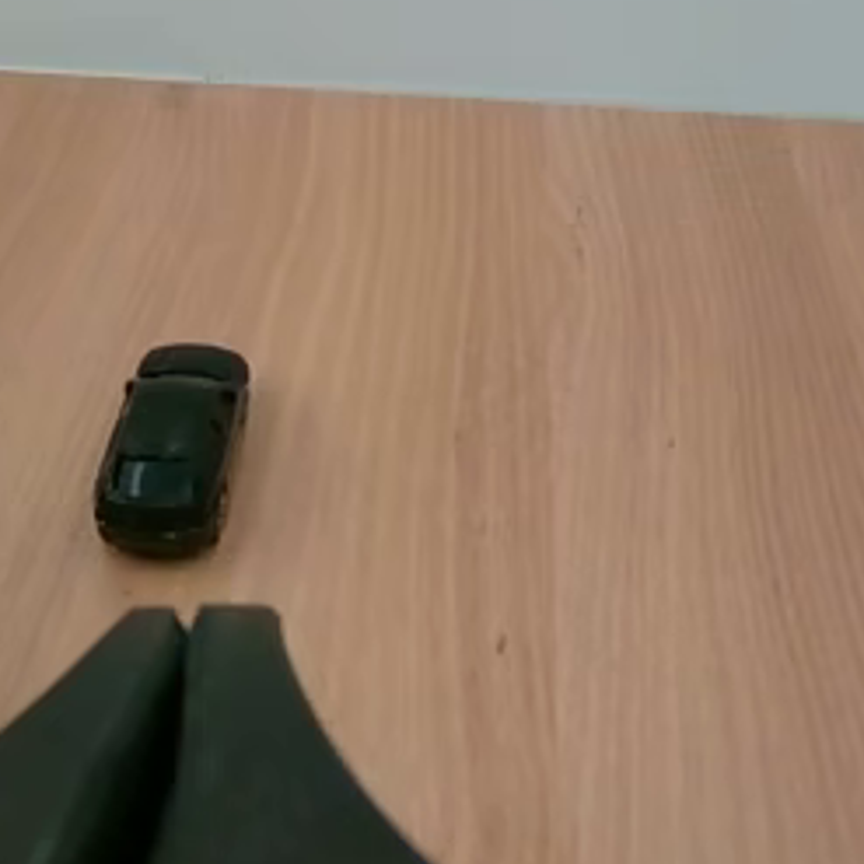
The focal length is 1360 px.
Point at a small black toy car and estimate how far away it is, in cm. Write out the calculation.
Location: (159, 491)
Opposite edges: (114, 436), (230, 461)
Apparent span = √((230 − 114)² + (461 − 436)²) = 119 px
Actual span ≈ 2.7 cm
Depth = focal length × actual span / apparent span = 1360 × 2.7 / 119 = 30.9 cm
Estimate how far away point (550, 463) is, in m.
0.328
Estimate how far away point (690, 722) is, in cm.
26.7
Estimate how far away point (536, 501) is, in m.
0.317
